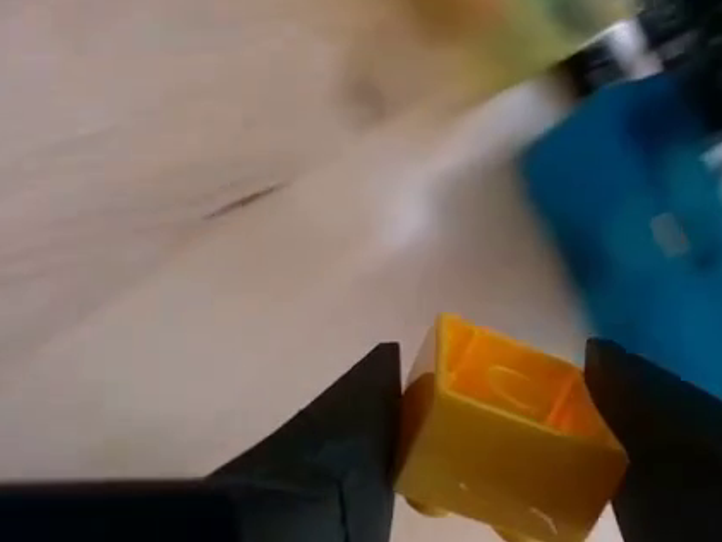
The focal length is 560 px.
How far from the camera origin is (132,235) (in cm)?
18.4

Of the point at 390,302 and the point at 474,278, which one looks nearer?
the point at 390,302

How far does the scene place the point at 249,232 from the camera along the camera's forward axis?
20.9 cm

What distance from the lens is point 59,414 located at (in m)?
0.16

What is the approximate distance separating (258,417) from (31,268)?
0.258ft

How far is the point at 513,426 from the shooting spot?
0.08 meters

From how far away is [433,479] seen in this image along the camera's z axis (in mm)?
81

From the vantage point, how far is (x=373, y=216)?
0.25m

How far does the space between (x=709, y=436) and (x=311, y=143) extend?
0.660ft

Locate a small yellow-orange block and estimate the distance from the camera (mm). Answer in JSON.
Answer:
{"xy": [499, 433], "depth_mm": 77}

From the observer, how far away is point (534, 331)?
287 millimetres

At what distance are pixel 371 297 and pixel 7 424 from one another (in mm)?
126

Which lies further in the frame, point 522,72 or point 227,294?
point 522,72

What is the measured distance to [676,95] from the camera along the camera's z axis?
35.7 centimetres

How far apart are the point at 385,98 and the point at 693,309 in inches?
7.64

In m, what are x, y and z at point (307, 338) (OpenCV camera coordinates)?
(-0.019, 0.025, 0.208)

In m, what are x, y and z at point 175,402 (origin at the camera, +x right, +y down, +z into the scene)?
(-0.055, 0.040, 0.175)

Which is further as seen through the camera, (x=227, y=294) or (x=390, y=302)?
(x=390, y=302)
